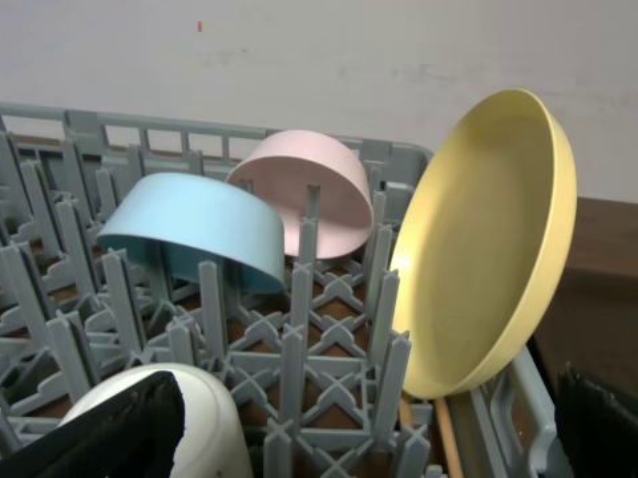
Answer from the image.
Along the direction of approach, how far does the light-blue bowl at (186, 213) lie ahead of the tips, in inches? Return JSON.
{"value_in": 5.9}
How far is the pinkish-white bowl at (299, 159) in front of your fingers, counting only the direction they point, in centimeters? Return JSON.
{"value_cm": 23.8}
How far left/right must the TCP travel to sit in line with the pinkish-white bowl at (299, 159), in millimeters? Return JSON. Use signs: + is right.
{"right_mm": -49}
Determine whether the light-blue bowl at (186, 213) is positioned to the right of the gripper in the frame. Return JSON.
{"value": false}
